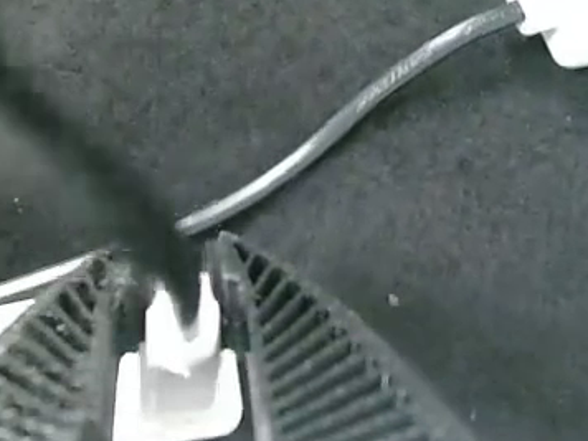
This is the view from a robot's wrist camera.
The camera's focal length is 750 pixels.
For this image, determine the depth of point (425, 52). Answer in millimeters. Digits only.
170
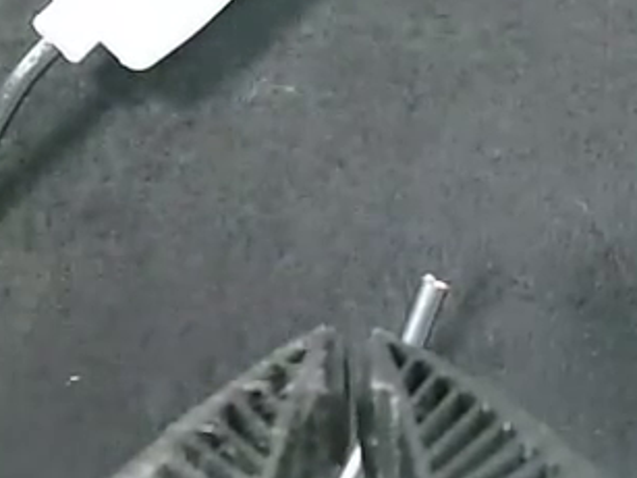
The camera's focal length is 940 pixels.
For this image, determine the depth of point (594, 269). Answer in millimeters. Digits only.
182
